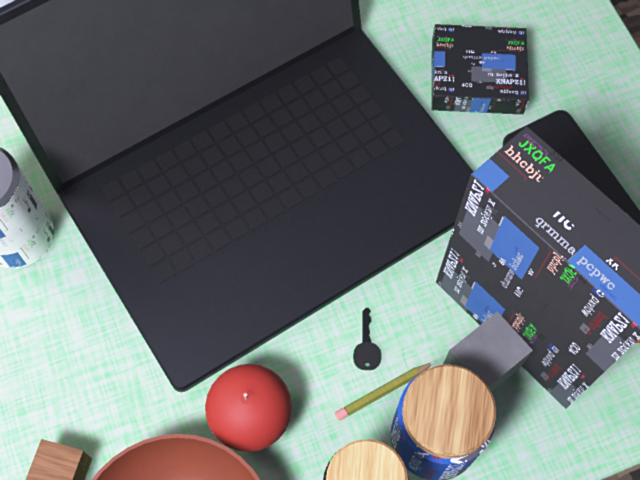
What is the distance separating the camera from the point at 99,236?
34.68 inches

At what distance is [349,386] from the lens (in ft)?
2.759

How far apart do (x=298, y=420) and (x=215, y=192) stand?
0.728 ft

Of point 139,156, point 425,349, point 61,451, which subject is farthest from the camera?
point 139,156

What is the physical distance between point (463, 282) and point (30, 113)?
389mm

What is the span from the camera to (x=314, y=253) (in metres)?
0.876

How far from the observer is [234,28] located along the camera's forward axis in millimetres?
874

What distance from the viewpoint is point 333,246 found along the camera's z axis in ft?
2.881

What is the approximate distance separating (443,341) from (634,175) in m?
0.248

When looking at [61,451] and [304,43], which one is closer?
[61,451]

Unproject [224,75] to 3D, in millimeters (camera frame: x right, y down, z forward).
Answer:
(-89, -153, 909)

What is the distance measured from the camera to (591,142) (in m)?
0.934

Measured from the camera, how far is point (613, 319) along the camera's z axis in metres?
0.655

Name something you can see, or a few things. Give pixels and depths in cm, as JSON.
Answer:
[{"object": "block", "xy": [491, 351], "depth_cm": 79.2}, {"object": "jar", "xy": [443, 422], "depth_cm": 72.5}]

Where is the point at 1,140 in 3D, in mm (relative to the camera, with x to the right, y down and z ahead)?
(-303, -95, 932)

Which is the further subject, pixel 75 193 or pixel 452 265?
pixel 75 193

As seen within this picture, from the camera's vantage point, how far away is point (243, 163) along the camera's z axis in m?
0.909

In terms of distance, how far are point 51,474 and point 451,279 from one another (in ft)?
1.200
